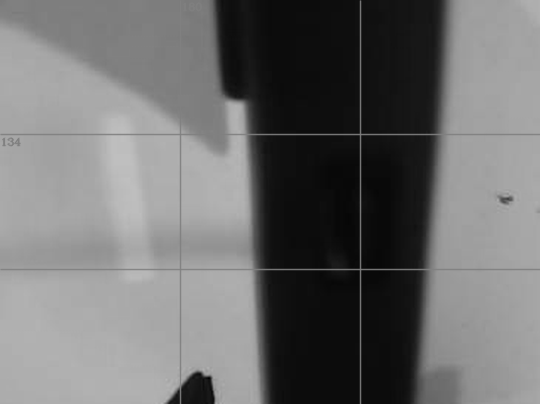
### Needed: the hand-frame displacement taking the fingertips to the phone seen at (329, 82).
0.00 metres to the right; 0.03 metres up; 0.05 metres forward

